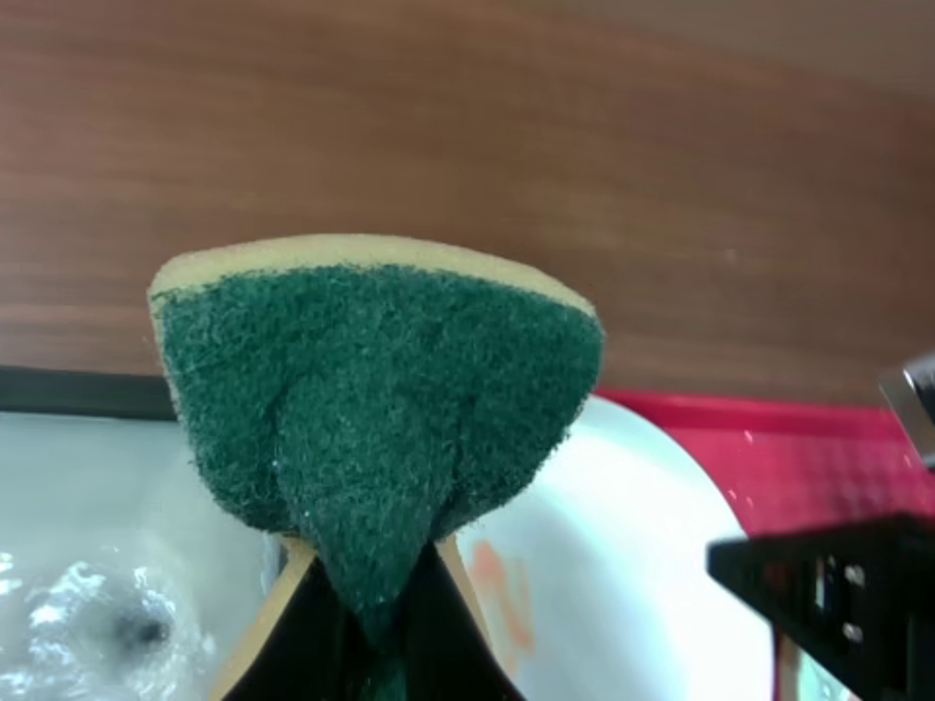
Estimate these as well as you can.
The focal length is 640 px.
**Question:** What's the left-right, up-down, front-back correction to get the jaws on the green scouring sponge? Give it in millimetres. Answer in JSON. Count right and down and forward as positive.
**Answer:** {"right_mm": 1, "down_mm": -39, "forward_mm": -5}

**Question:** Gripper needs to face the white plate seen at (616, 624). What's the shift across and up/down? Give it in millimetres. Answer in JSON. Count right and down as positive.
**Answer:** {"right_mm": 106, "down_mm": 161}

**Question:** From the fingertips, how far forward (along the gripper axis) is the white plate seen at (616, 624)? Give it in millimetres. Answer in JSON.
**Answer:** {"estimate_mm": 128}

